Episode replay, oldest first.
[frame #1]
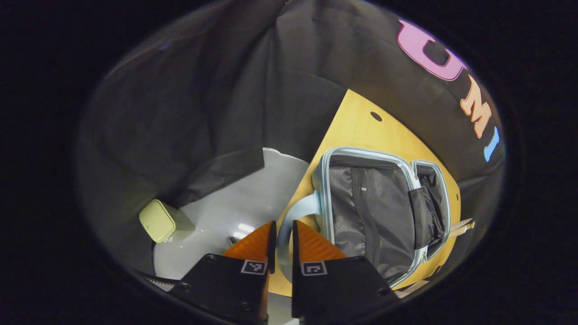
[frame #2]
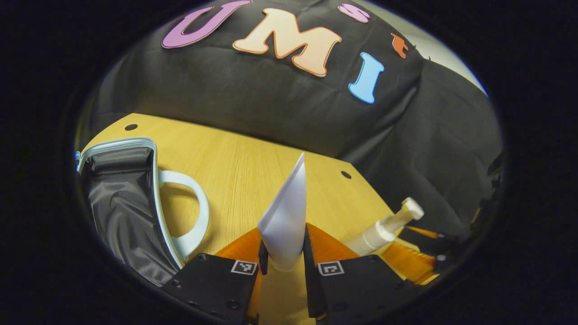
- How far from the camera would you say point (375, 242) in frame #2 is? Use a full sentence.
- In camera coordinates, point (375, 242) in frame #2 has a depth of 14.4 cm.
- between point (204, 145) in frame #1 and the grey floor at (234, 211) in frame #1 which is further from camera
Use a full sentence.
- Of the two, point (204, 145) in frame #1 and the grey floor at (234, 211) in frame #1, the farther is the grey floor at (234, 211) in frame #1.
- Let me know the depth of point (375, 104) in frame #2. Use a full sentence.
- By my estimate, point (375, 104) in frame #2 is 54.1 cm from the camera.
